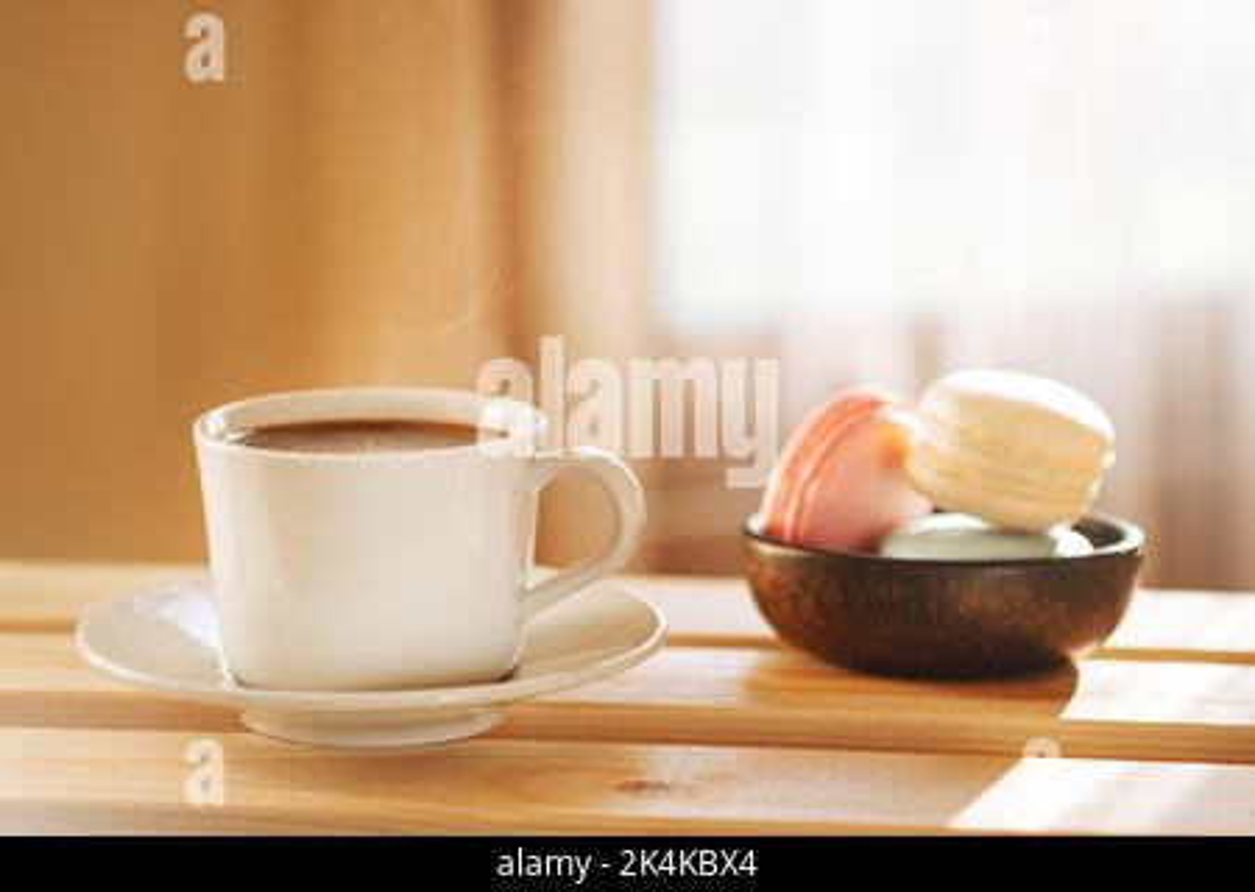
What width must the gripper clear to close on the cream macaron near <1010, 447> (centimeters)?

It's about 5.0 centimeters across.

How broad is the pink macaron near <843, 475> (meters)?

Best guess: 0.045 meters.

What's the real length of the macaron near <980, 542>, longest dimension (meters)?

0.052 meters.

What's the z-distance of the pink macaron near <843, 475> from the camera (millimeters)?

Looks like 730 millimeters.

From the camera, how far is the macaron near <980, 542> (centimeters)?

The macaron near <980, 542> sits about 71.7 centimeters away.

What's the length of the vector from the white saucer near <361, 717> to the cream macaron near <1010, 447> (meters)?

They're about 0.177 meters apart.

